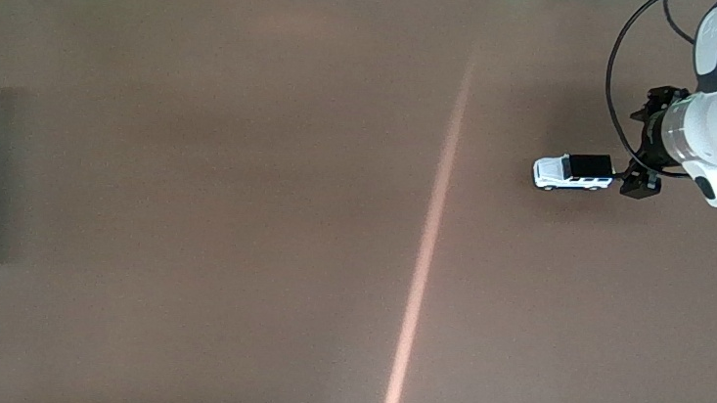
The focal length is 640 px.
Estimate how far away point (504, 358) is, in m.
1.02
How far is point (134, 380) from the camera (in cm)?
100.8
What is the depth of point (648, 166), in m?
0.81
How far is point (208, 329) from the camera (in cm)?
103.4
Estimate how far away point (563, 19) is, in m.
1.22
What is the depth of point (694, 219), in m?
1.10
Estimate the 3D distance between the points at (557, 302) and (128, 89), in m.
0.84
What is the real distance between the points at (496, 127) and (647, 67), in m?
0.31
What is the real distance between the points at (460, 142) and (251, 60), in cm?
41.2
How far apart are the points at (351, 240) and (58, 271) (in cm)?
49.5
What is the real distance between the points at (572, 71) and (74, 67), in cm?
92.5
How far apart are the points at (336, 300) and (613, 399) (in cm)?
45.9
